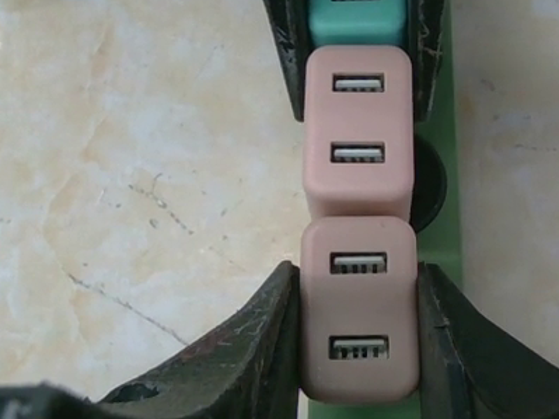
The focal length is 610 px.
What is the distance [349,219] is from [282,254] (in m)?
0.097

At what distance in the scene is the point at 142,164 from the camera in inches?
9.70

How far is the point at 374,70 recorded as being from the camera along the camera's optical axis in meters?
0.143

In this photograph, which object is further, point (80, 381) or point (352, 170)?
point (80, 381)

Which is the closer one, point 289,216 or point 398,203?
point 398,203

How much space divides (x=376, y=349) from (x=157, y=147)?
0.148 metres

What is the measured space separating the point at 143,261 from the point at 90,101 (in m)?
0.070

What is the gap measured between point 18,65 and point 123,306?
4.37 inches

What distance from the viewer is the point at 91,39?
26.3 cm

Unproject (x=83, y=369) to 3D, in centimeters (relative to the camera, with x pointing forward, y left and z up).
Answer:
(23.6, 7.0, -5.8)

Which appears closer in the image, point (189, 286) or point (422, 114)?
point (422, 114)

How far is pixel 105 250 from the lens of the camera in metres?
0.243

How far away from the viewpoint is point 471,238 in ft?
0.697

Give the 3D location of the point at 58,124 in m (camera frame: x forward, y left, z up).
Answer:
(0.258, 0.086, 0.034)

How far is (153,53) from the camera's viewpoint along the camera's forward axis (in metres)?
0.255

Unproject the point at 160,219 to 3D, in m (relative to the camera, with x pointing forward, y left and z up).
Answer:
(0.241, 0.044, -0.004)

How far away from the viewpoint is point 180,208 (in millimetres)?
240

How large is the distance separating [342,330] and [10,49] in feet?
0.688

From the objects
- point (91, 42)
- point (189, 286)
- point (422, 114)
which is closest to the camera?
point (422, 114)

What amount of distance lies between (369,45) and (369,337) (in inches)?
2.73

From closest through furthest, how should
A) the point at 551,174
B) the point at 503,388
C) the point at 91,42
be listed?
1. the point at 503,388
2. the point at 551,174
3. the point at 91,42

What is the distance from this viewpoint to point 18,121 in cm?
26.2

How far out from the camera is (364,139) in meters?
0.139
